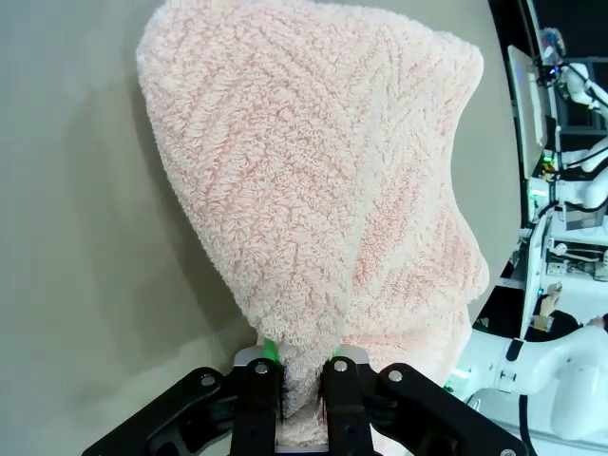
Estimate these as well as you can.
(1) For my depth test, please say which of point <90, 282> and point <577, 305> is the farther object.
Solution: Point <577, 305>
(2) How far into the scene is point <21, 155>, counting from the camera, in m?
Solution: 0.092 m
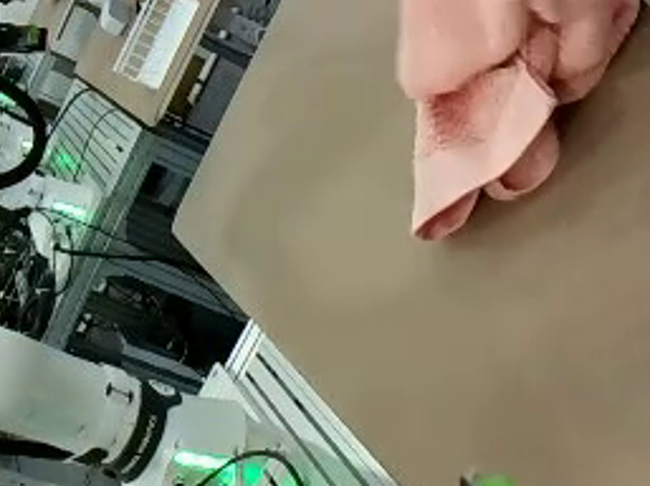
(3) For my depth test, please say which of point <504, 261> and point <274, 127> is the farther object.
Solution: Point <274, 127>
(4) How far into the scene is point <378, 155>, counting from the camera, in m?
Solution: 0.844 m
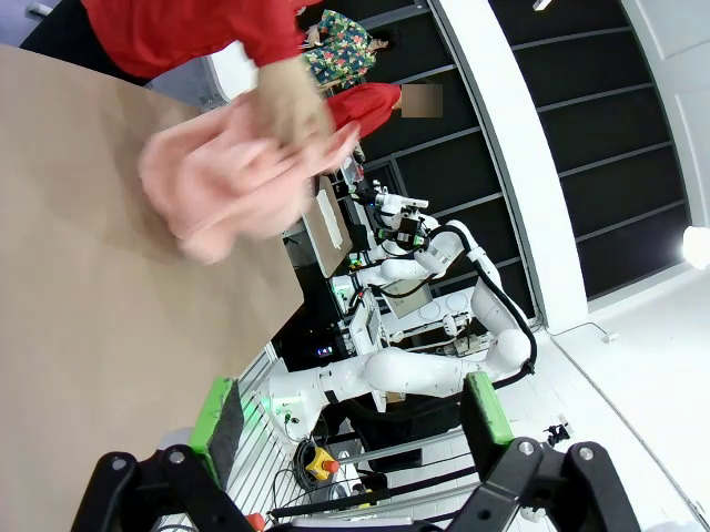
(5) For my depth test, please say which of point <232, 77> and point <677, 193> is the farther object.
Solution: Point <677, 193>
(6) How far into the scene is point <626, 69>, counting from the camera, in m?
Solution: 3.255 m
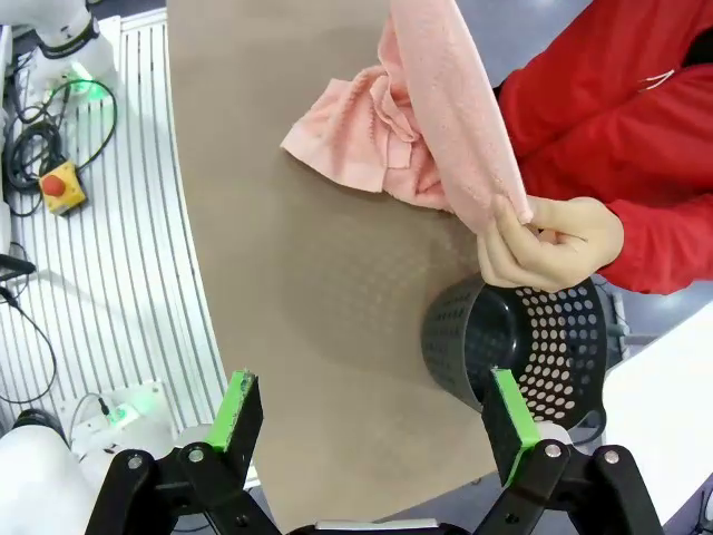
(7) How far into the scene is point <580, 125>, counting from the camera, in m?
Solution: 0.554 m
